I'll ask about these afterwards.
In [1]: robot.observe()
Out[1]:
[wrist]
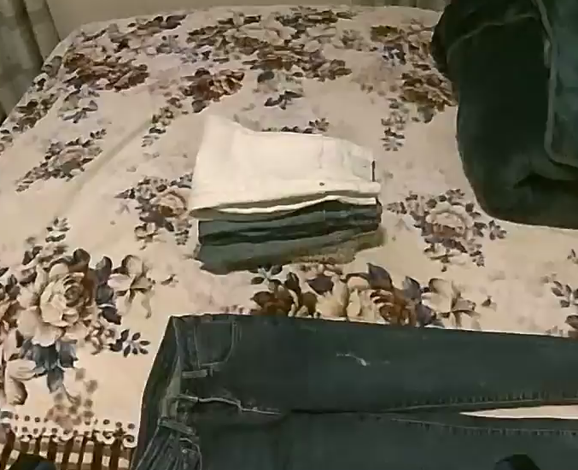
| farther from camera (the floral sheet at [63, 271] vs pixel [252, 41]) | pixel [252, 41] |
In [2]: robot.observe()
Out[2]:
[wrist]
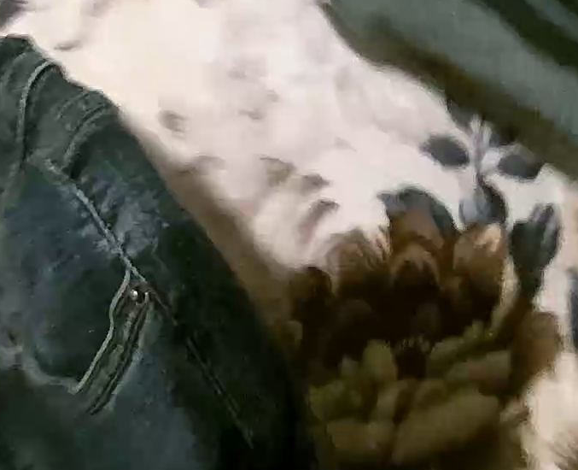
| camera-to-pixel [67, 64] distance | 298 millimetres |
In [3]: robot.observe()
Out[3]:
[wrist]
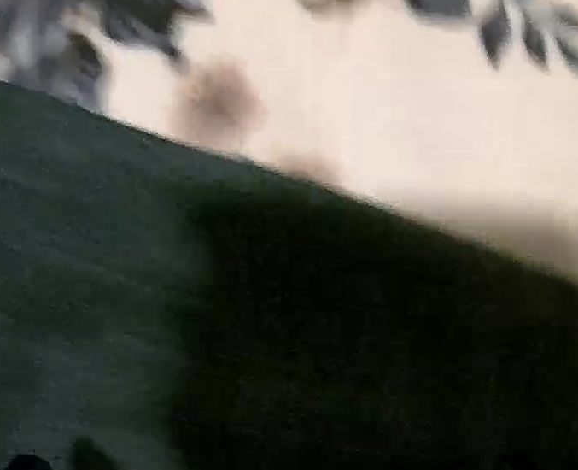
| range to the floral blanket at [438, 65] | 143 millimetres |
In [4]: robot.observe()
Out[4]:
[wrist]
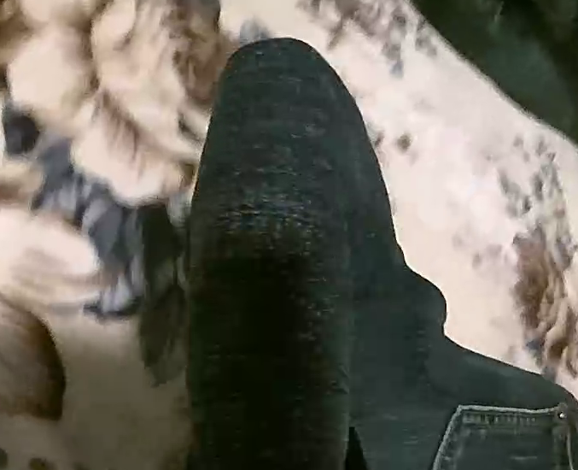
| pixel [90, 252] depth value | 244 millimetres |
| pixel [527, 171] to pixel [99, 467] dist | 555 millimetres |
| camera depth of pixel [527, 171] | 575 millimetres |
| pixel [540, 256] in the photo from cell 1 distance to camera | 970 millimetres |
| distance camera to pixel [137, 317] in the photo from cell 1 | 879 millimetres |
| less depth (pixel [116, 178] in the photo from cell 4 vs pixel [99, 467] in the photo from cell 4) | pixel [99, 467] in the photo from cell 4 |
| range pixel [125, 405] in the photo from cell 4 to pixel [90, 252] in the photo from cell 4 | 77 millimetres |
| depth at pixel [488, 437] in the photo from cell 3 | 113 millimetres |
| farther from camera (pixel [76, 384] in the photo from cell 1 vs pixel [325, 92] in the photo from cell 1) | pixel [325, 92] in the photo from cell 1 |
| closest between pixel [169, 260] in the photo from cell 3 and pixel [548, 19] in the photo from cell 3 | pixel [169, 260] in the photo from cell 3 |
